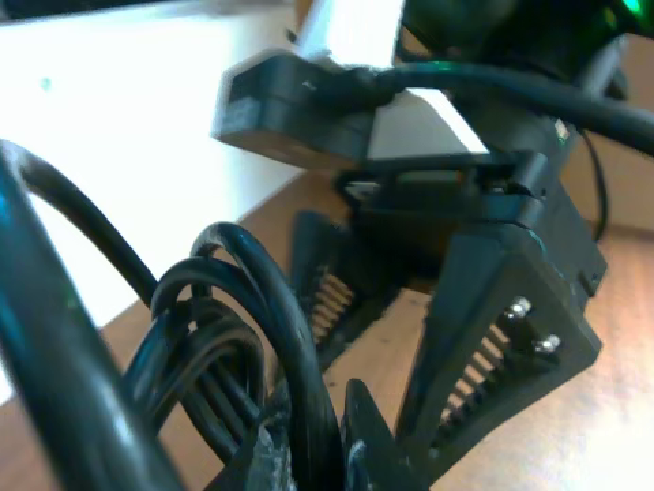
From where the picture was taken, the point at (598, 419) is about 48.7 centimeters away.
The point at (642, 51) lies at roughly 69.6 centimeters from the camera.
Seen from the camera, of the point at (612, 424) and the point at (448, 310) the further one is the point at (612, 424).
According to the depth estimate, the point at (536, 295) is 13.0 centimeters from the camera.
